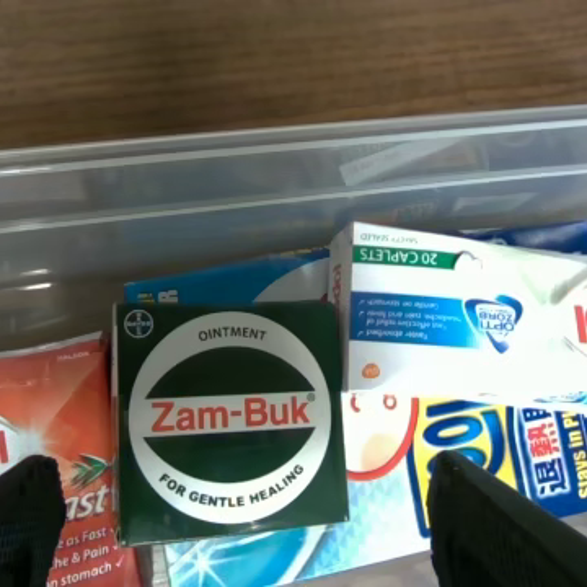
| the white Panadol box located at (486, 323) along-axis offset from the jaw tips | 6 centimeters |
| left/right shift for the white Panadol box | 8 centimeters right |
